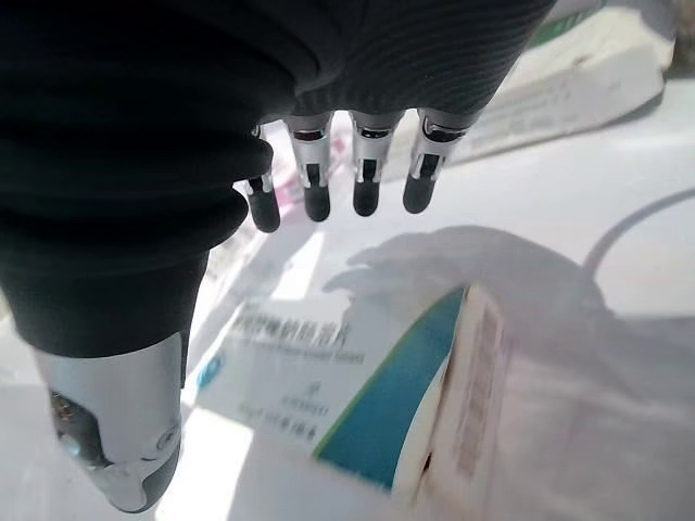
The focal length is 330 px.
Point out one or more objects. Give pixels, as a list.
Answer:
- white-and-teal medicine box [358,402]

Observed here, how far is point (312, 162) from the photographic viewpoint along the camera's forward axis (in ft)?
0.372

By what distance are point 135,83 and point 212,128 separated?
0.038 feet

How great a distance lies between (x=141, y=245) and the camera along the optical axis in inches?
2.11

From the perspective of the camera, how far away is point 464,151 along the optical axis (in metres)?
0.218

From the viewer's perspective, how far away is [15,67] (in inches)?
1.49

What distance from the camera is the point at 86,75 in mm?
40

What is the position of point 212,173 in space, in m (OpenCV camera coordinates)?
(-0.021, -0.015, 0.054)

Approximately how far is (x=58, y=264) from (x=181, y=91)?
0.032m

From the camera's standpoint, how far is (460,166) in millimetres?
219

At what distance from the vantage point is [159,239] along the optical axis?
0.178 ft

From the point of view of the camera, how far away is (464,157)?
22.0 cm

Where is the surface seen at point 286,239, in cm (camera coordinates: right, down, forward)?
(-5.3, -2.3, 31.5)
